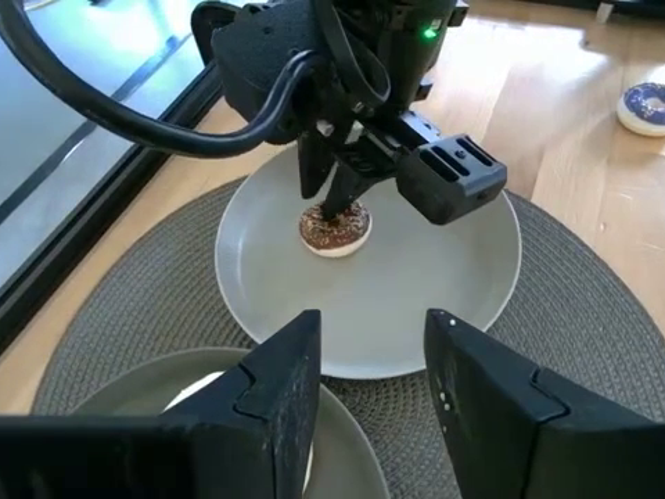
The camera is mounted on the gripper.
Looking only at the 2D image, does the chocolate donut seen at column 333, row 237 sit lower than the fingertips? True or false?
False.

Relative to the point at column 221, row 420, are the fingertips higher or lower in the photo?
Higher.

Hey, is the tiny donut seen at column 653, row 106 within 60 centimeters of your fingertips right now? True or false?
True.

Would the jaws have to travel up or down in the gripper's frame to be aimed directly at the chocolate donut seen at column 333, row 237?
Down.

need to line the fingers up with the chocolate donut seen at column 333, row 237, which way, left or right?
Left.

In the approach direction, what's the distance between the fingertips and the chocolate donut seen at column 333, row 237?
186 millimeters.

